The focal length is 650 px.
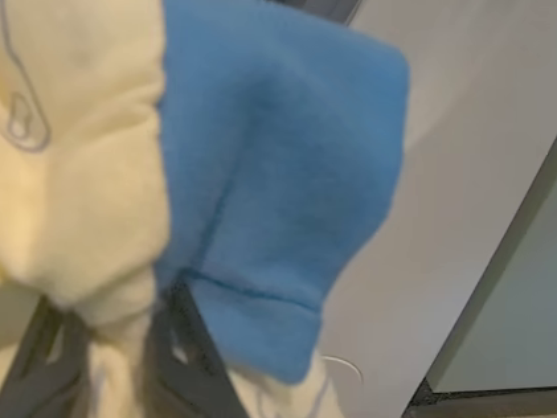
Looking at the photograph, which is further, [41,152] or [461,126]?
[461,126]

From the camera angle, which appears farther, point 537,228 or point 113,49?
point 537,228

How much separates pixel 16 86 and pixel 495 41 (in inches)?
13.54

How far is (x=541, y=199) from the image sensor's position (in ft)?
1.559

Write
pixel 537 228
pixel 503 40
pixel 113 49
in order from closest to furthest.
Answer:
1. pixel 113 49
2. pixel 503 40
3. pixel 537 228

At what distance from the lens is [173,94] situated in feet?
0.253

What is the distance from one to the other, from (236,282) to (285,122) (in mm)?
24

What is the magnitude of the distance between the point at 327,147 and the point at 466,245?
42.2 centimetres

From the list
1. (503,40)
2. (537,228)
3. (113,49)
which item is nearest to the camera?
(113,49)

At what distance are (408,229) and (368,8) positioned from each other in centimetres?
16.2

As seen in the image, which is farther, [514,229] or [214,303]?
[514,229]

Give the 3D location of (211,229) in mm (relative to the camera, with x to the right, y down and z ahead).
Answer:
(-9, 3, 87)

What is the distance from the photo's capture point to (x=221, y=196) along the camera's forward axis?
84 millimetres

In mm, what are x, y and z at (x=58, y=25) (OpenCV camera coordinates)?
(-27, -23, 77)

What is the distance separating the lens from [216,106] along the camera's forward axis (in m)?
0.078

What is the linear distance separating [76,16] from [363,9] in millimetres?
313

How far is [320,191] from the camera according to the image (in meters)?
0.090

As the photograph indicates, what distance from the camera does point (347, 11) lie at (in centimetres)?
36.6

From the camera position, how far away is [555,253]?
0.517 meters

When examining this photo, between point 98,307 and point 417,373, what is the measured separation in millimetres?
548

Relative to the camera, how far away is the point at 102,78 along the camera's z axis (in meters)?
0.076

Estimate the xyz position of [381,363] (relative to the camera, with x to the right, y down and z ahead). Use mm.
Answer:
(82, 128, 573)

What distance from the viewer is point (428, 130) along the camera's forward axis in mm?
412
